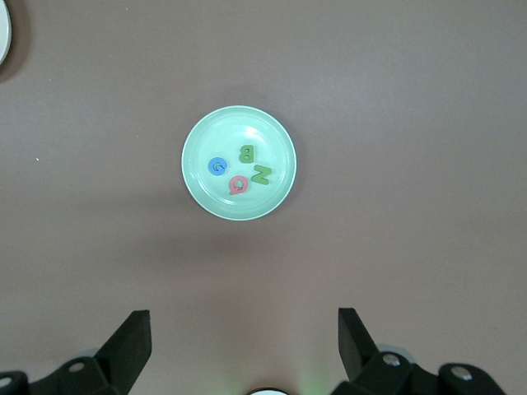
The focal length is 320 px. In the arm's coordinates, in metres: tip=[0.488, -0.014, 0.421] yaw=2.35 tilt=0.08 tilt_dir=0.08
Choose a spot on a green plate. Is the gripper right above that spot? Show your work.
Green plate: at (239, 158)
Going straight down, the gripper lands at: (268, 191)
Gap right in the picture ≈ -0.052 m
Gap up in the picture ≈ 0.060 m
Picture right, in the arm's axes = (cos(yaw), sin(yaw)) = (cos(2.35), sin(2.35)) = (-0.703, 0.711)
Picture up, in the arm's axes = (-sin(yaw), cos(yaw)) = (-0.711, -0.703)
Move = gap right · picture right + gap up · picture up = -0.052 · (-0.703, 0.711) + 0.060 · (-0.711, -0.703) = (-0.006, -0.079) m
Goal = tip + move = (0.488, -0.014) + (-0.006, -0.079) = (0.482, -0.093) m
Length of the move = √((-0.006)² + (-0.079)²) = 0.079 m
Lined up (within 0.02 m)? 0.079 ≥ 0.02, so no
